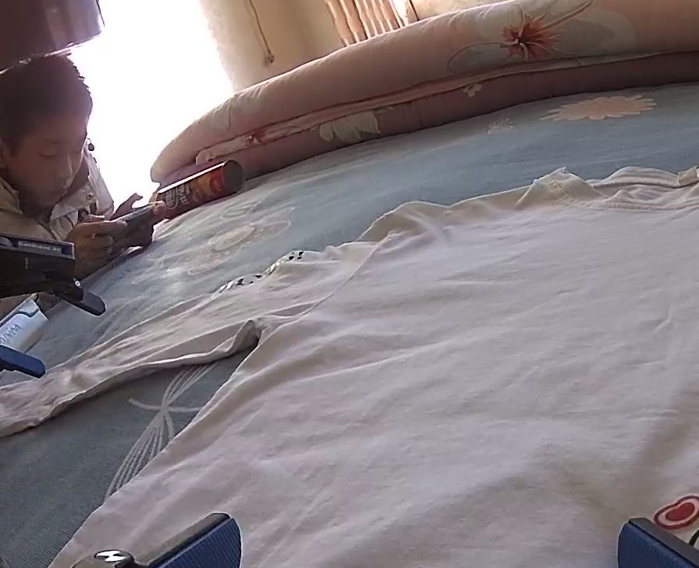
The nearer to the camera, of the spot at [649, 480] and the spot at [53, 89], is the spot at [649, 480].
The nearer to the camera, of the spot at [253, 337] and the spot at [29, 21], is the spot at [253, 337].
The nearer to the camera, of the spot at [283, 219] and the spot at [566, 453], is the spot at [566, 453].
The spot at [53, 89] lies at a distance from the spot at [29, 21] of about 105.4 cm.
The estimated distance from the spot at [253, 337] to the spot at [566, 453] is 23.0 cm.
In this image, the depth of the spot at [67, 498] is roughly 28.2 cm.
